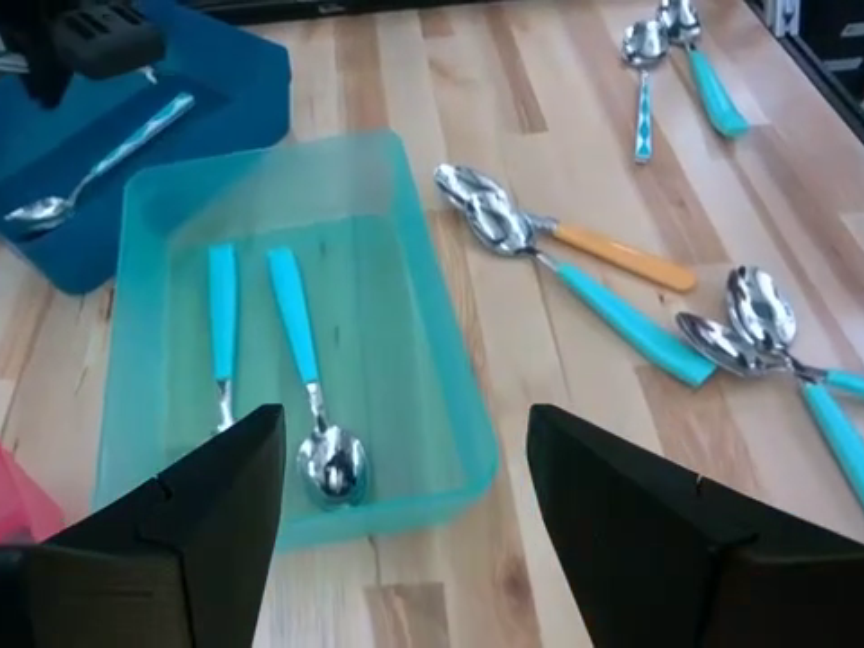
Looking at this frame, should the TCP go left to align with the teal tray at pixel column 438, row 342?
no
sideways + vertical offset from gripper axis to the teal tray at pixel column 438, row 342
right 4.0 cm and down 7.2 cm
